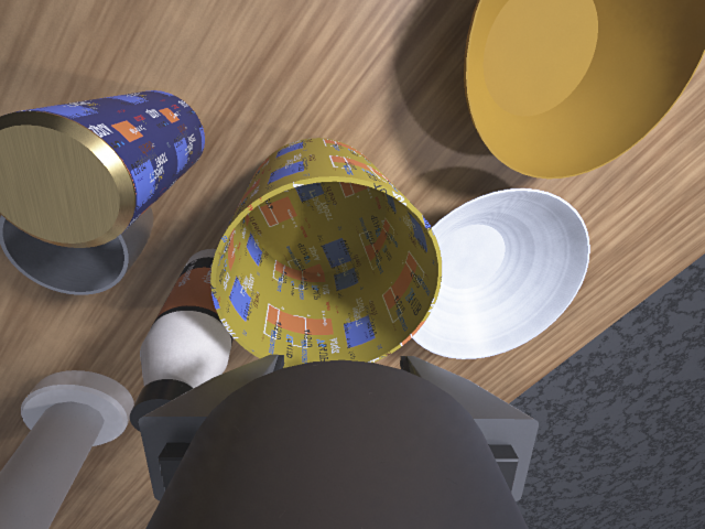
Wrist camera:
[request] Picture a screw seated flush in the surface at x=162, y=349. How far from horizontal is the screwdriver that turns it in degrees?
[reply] 24 deg
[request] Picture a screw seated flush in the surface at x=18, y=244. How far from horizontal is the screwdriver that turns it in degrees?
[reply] 0 deg
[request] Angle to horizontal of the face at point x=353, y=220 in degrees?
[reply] 0 deg
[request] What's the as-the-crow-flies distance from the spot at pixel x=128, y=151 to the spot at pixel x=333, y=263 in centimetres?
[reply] 18.8 centimeters
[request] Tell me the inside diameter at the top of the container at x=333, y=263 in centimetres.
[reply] 11.8 centimeters
